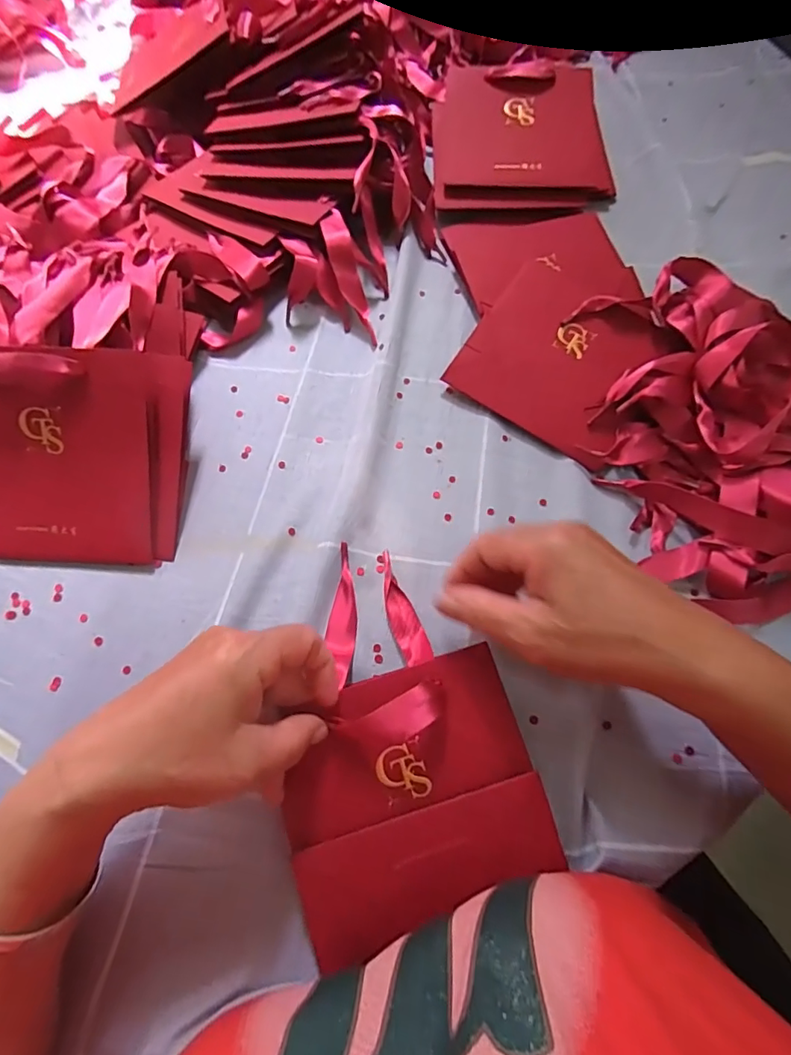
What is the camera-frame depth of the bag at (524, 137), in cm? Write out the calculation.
Edges: (433, 137), (602, 137)
Actual size parallel to the image plane ≈ 16.4 cm
Size in the image = 602 - 433 = 169 px
Focal length ≈ 490 px
Distance from the camera = focal length · actual size / size in the image = 490 · 16.4 / 169 = 47.6 cm
